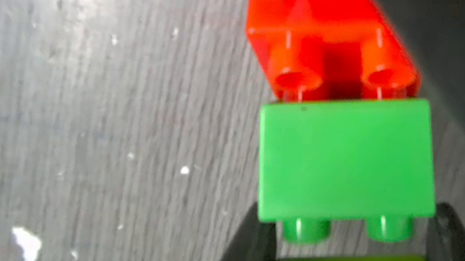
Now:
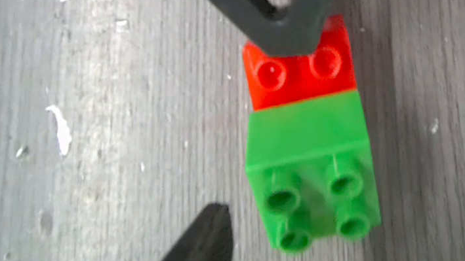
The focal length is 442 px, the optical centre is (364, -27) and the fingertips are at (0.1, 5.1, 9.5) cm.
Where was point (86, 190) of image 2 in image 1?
[39, 41]
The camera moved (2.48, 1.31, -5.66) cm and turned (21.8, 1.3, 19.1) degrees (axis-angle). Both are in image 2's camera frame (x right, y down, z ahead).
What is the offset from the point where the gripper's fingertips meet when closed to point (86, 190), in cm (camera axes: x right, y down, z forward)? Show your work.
Match in image 1: (39, 41)
Lens distortion: small
With the camera's turn undone = (39, 41) rotated by (-21.8, -1.3, -19.1) degrees = (35, 373)
Parallax in y = 373 - 190 = 183 px
Pixels from centre = 373 - (-27) = 400 px
Depth = (focal length × move down - pixels from centre × move ahead) / parallax = (442 × 1.31 - 400 × (-5.66)) / 183 = (579.02 - (-2264)) / 183 = 2843.02 / 183 = 15.5 cm
Right of the camera ≈ -9.7 cm
Down from the camera ≈ 7.1 cm
From the fingertips = (right, down, depth) - fingertips = (-9.7, 7.1, 15.5) - (0.1, 5.1, 9.5) = (-9.8, 2.0, 6.0) cm
Between the fingers? no
